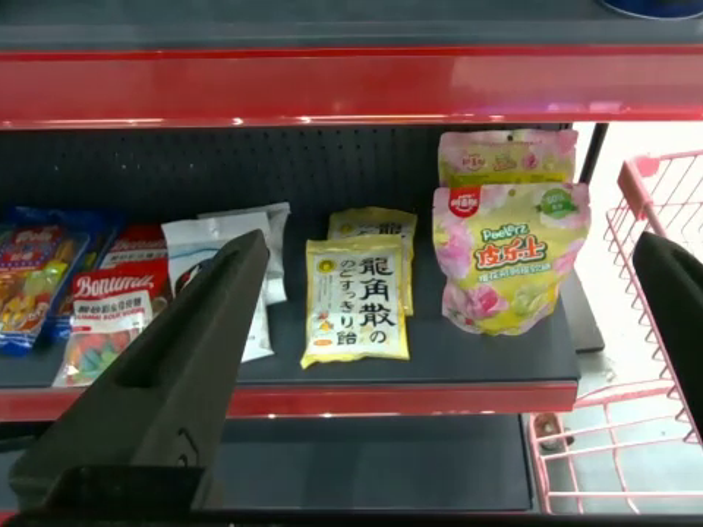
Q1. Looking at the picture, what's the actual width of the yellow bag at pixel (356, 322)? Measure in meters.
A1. 0.118m

